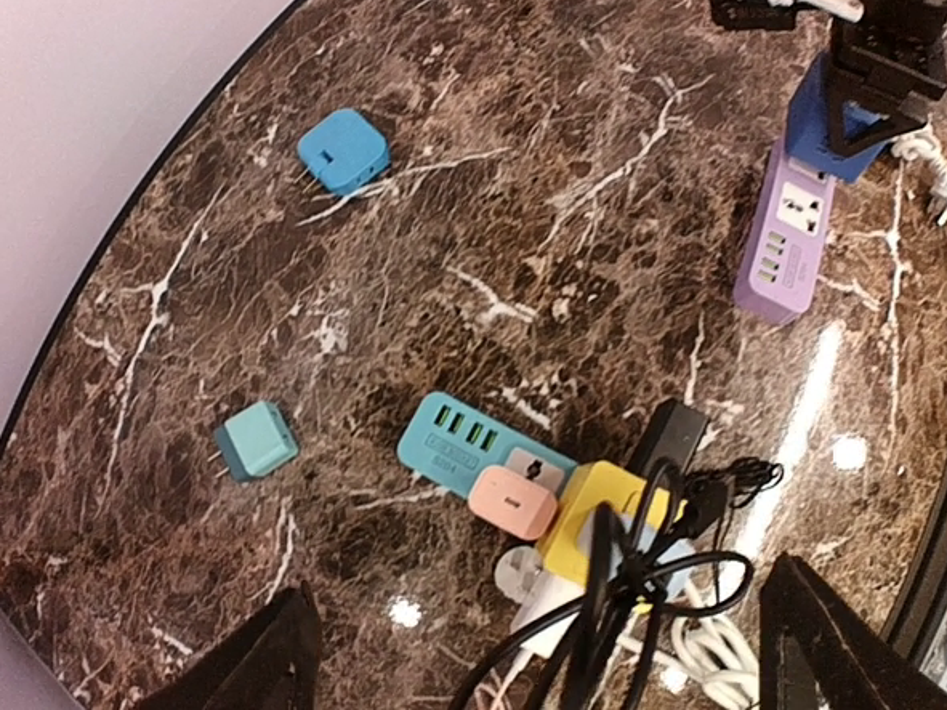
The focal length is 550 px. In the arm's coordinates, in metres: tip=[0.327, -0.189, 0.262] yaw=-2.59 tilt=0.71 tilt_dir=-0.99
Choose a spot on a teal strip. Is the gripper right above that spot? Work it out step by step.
Teal strip: at (465, 438)
Where the gripper would land: (521, 537)
Gap right in the picture ≈ -0.032 m
Gap up in the picture ≈ 0.055 m
Picture right, in the arm's axes = (cos(yaw), sin(yaw)) = (cos(-2.59), sin(-2.59)) = (-0.852, -0.524)
Picture up, in the arm's axes = (-sin(yaw), cos(yaw)) = (0.524, -0.852)
Move = gap right × picture right + gap up × picture up = -0.032 × (-0.852, -0.524) + 0.055 × (0.524, -0.852) = (0.056, -0.030) m
New position = tip + move = (0.327, -0.189) + (0.056, -0.030) = (0.383, -0.219) m
Length of the move = √(0.056² + (-0.030)²) = 0.064 m
Lined up (within 0.02 m)? 0.064 ≥ 0.02, so no
